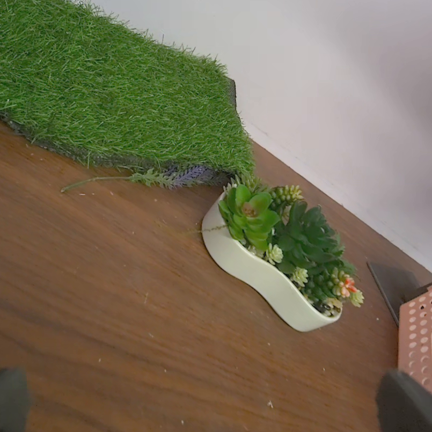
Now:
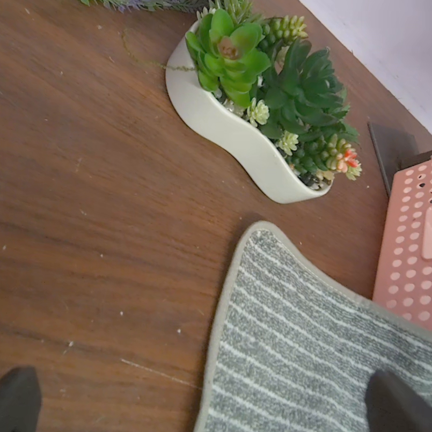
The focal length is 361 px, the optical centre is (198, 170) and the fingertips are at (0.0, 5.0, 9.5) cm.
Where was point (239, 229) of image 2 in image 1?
[268, 354]
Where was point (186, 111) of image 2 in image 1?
[219, 257]
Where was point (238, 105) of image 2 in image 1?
[258, 249]
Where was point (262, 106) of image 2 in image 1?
[277, 249]
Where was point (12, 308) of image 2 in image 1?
[105, 410]
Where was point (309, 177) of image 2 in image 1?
[321, 305]
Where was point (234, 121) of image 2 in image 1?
[257, 261]
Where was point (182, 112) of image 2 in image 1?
[216, 258]
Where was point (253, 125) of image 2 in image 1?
[271, 264]
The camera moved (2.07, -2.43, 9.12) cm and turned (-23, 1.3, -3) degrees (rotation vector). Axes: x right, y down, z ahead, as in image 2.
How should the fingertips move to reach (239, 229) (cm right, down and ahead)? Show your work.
Same point in image 1: (268, 354)
Lens distortion: small, but non-square pixels can throw off triangulation
Depth ~ 27.7 cm
Right of the camera ~ 3.1 cm
Down from the camera ~ 4.2 cm
From the fingertips = (right, down, depth) - fingertips = (3.1, 4.2, 27.7) - (0.0, 5.0, 9.5) = (3.1, -0.8, 18.2) cm
Between the fingers? no
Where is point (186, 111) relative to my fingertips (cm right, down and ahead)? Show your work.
Same point in image 1: (219, 257)
Lens distortion: small
Without the rotation = (219, 257) rotated by (23, -1.3, 3) degrees = (210, 111)
Shift in x = 210 - 186 = 24 px
Pixels from centre = 210 - 198 = 12 px
Depth = (focal length * move right - pixels from centre * move ahead) / shift = (361 * 2.07 - 12 * 9.12) / 24 = (747.27 - 109.44) / 24 = 637.83 / 24 = 26.6 cm
Right of the camera ~ -0.9 cm
Down from the camera ~ -4.0 cm
From the fingertips = (right, down, depth) - fingertips = (-0.9, -4.0, 26.6) - (0.0, 5.0, 9.5) = (-0.9, -9.0, 17.1) cm
Between the fingers? no
